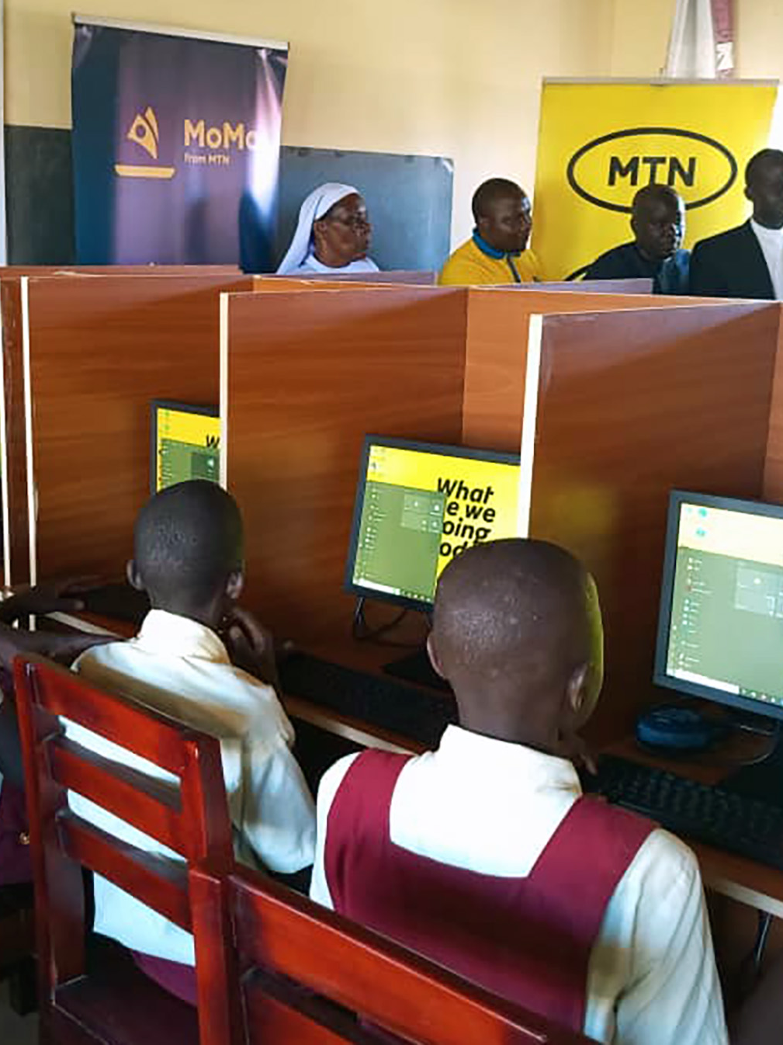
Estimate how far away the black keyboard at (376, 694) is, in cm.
196.7
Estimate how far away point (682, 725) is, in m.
1.763
